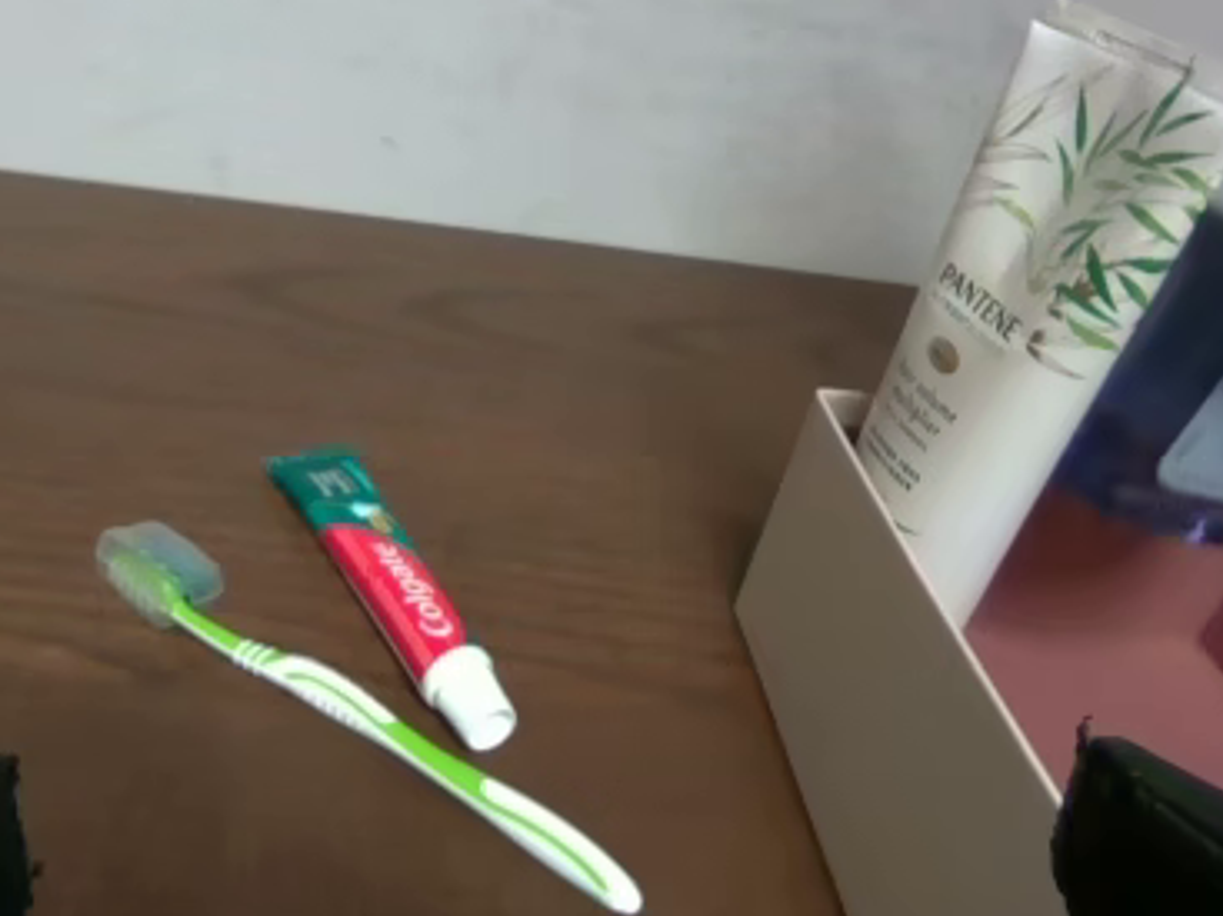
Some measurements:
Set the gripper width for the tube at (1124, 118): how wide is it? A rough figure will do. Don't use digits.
Fifty millimetres.
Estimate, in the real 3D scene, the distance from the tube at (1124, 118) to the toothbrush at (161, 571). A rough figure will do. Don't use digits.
Two hundred seventy-nine millimetres.
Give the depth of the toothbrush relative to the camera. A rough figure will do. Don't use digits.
Three hundred twenty-four millimetres.
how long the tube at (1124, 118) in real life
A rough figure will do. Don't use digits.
One hundred twenty-six millimetres.
